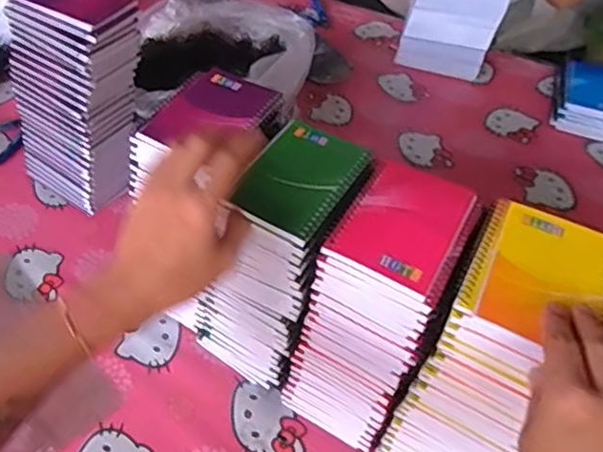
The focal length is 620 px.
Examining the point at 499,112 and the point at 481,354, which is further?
the point at 499,112

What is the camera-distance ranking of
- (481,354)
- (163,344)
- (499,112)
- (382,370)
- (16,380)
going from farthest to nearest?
(499,112) > (163,344) > (382,370) > (481,354) > (16,380)

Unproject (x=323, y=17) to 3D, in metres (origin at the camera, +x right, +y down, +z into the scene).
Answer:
(0.037, -0.416, 1.266)

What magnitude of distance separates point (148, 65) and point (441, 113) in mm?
491

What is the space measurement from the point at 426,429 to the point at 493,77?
2.503 ft

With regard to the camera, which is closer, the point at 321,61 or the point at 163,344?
the point at 163,344

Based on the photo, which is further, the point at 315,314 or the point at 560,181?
the point at 560,181

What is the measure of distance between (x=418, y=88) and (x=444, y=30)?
103mm

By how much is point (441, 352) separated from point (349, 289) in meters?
0.08

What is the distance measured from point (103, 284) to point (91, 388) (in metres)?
0.28

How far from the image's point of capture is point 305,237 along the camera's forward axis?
50.6 cm

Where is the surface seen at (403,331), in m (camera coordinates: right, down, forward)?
(0.071, 0.080, 0.526)

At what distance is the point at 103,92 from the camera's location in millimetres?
683

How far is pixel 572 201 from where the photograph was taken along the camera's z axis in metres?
0.99

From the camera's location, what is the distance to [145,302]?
41.3 centimetres

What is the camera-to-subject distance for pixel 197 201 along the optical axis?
1.379 ft

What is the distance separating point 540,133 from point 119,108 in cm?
68.3

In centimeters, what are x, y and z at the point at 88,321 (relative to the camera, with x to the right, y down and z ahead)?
(-14.3, 6.6, 40.2)

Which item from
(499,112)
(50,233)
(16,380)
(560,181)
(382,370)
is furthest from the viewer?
(499,112)

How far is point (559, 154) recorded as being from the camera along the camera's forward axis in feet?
3.50

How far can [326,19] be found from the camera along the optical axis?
1.26 metres

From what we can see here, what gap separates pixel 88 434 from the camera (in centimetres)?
60.8

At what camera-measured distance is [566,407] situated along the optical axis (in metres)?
0.41
